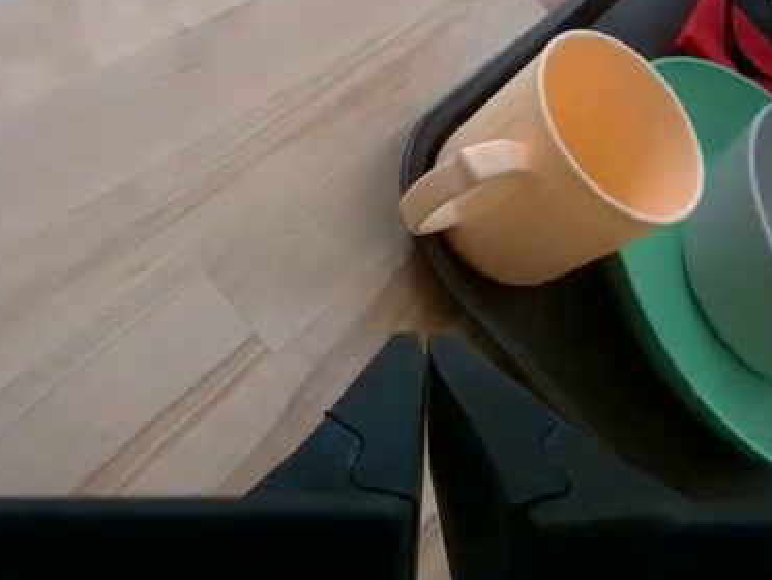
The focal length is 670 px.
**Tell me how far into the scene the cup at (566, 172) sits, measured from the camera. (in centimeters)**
24.8 cm

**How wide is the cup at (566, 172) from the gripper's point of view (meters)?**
0.080 m

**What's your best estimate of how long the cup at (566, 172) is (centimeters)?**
11.6 cm

